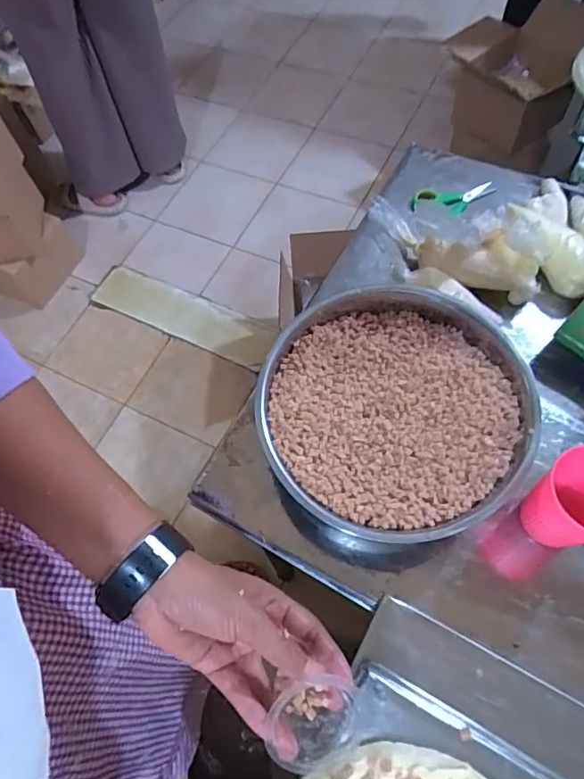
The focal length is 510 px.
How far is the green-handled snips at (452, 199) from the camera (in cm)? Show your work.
Edges: (410, 201), (494, 192)
Actual span ≈ 11.5 cm
Span in the image = √((494 - 410)² + (201 - 192)²) = 84 px
Depth = focal length · actual span / span in the image = 510 · 11.5 / 84 = 69.8 cm
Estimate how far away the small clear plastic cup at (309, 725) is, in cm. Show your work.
Edges: (303, 680), (303, 775)
Actual span ≈ 5.9 cm
Span in the image = 775 - 680 = 95 px
Depth = focal length · actual span / span in the image = 510 · 5.9 / 95 = 31.7 cm
